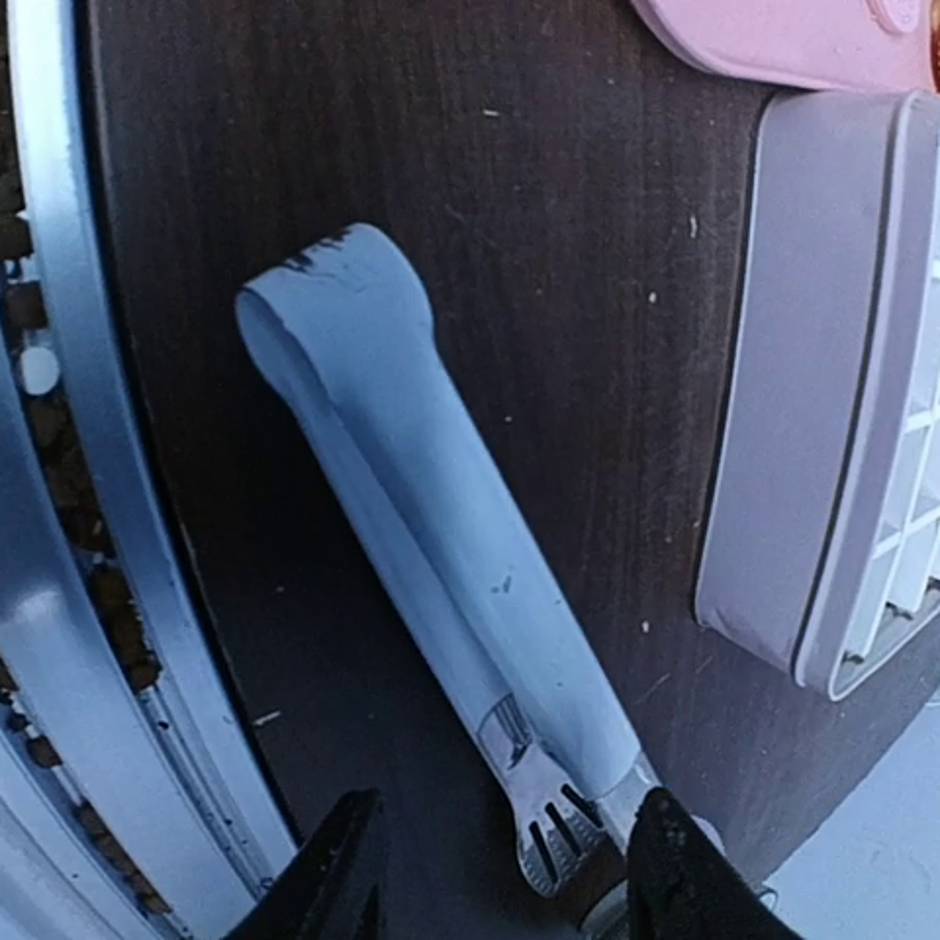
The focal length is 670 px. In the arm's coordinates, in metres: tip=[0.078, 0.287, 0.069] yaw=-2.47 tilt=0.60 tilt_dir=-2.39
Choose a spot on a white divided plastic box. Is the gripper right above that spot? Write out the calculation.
White divided plastic box: at (899, 273)
Spot straight below the gripper: (346, 631)
Offset right in the image ~ 0.127 m
Offset up in the image ~ 0.076 m
Image right, in the arm's axes = (cos(yaw), sin(yaw)) = (cos(-2.47), sin(-2.47)) = (-0.783, -0.622)
Image up, in the arm's axes = (-sin(yaw), cos(yaw)) = (0.622, -0.783)
Move = offset right * image right + offset up * image up = 0.127 * (-0.783, -0.622) + 0.076 * (0.622, -0.783) = (-0.052, -0.139) m
New position = tip + move = (0.078, 0.287) + (-0.052, -0.139) = (0.026, 0.148) m
Length of the move = sqrt((-0.052)**2 + (-0.139)**2) = 0.148 m
Lined up (within 0.02 m)? 0.148 >= 0.02, so no
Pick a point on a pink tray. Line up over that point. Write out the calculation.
Pink tray: at (807, 44)
Spot straight below the gripper: (346, 631)
Offset right in the image ~ 0.153 m
Offset up in the image ~ 0.144 m
Image right, in the arm's axes = (cos(yaw), sin(yaw)) = (cos(-2.47), sin(-2.47)) = (-0.783, -0.622)
Image up, in the arm's axes = (-sin(yaw), cos(yaw)) = (0.622, -0.783)
Move = offset right * image right + offset up * image up = 0.153 * (-0.783, -0.622) + 0.144 * (0.622, -0.783) = (-0.030, -0.208) m
New position = tip + move = (0.078, 0.287) + (-0.030, -0.208) = (0.048, 0.079) m
Length of the move = sqrt((-0.030)**2 + (-0.208)**2) = 0.210 m
Lined up to begin with (within 0.02 m)? 0.210 >= 0.02, so no
